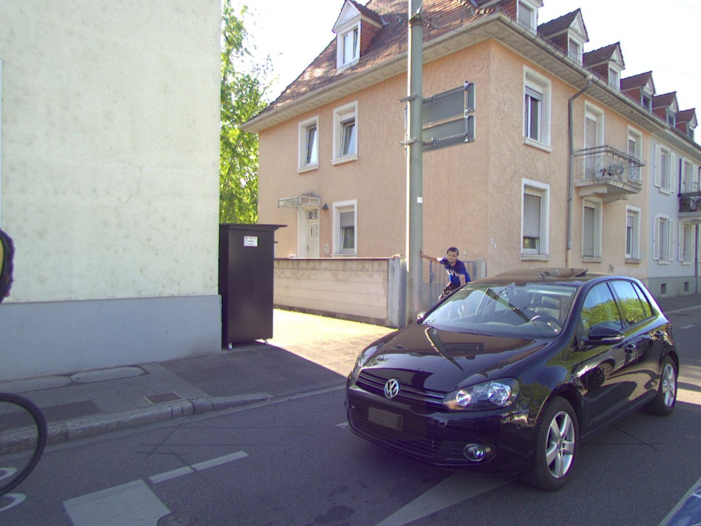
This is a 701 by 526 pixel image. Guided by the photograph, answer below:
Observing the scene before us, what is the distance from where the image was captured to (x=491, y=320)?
5.38m

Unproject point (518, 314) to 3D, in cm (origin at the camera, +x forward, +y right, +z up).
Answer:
(529, 188, -56)

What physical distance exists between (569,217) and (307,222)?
9422 millimetres

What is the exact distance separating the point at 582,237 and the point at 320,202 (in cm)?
923

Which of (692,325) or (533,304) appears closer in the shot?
(533,304)

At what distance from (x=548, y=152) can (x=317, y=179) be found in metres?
8.00

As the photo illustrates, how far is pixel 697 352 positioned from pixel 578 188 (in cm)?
849

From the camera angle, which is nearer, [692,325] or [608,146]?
[692,325]

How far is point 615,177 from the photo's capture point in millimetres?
15172

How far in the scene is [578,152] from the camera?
15662mm

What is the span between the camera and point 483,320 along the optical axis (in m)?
5.37

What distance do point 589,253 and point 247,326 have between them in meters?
13.2

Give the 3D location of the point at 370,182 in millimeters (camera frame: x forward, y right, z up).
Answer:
(15452, 654, 2570)

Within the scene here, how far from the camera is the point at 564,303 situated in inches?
180

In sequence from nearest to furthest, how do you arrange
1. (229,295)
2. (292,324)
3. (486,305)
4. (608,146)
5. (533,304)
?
(486,305) → (533,304) → (229,295) → (292,324) → (608,146)

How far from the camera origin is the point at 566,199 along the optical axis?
50.0 ft

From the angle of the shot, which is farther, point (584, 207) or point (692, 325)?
point (584, 207)

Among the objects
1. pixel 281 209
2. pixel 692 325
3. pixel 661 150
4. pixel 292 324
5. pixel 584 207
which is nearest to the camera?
pixel 292 324

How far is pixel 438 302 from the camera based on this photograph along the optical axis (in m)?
4.78

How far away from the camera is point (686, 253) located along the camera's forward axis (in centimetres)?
2435

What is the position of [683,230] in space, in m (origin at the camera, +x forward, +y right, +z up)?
(23.99, 16.73, 1.59)

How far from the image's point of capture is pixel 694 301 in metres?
19.5

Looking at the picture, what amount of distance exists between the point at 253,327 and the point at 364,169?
364 inches
